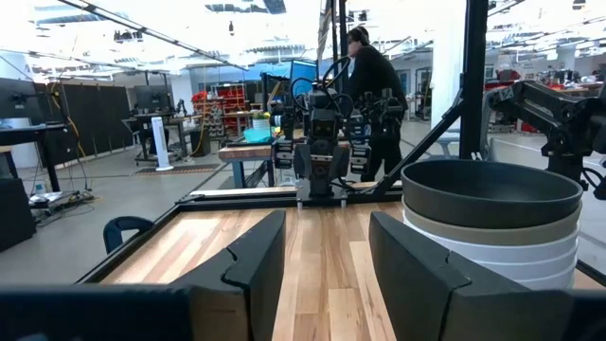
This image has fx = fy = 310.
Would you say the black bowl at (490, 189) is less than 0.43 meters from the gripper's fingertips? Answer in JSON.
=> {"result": true}
